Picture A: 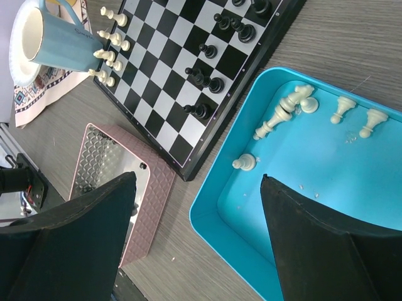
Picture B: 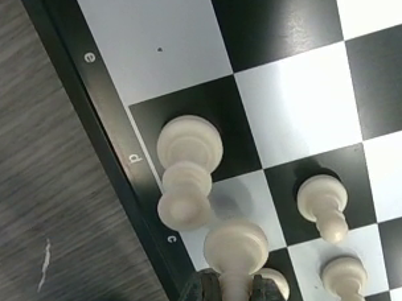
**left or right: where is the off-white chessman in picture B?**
right

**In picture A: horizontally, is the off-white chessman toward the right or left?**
left

